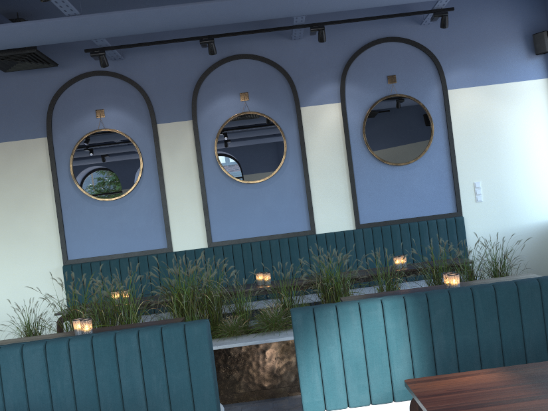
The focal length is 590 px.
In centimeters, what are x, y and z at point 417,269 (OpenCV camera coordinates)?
(138, 62, 560)

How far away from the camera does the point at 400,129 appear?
7056 millimetres

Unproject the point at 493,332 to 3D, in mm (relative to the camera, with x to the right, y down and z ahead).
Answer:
(1054, 608, 2772)

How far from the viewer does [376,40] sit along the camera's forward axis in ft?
23.2

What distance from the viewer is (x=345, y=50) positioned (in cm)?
709

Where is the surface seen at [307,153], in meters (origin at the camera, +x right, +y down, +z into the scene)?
(0.40, -0.63, 7.07)

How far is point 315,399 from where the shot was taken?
2773mm

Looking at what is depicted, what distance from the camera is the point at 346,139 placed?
7045mm

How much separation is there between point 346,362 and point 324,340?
149 millimetres

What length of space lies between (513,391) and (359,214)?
5.24 m

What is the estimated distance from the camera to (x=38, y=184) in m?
7.09

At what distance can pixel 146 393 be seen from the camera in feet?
9.13

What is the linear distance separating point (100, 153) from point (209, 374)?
15.9 ft

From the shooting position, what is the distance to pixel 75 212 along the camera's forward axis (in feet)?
23.2

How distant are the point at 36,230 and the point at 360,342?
17.7 ft

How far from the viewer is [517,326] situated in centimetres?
277

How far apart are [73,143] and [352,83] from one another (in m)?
3.39

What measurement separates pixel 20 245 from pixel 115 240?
43.7 inches
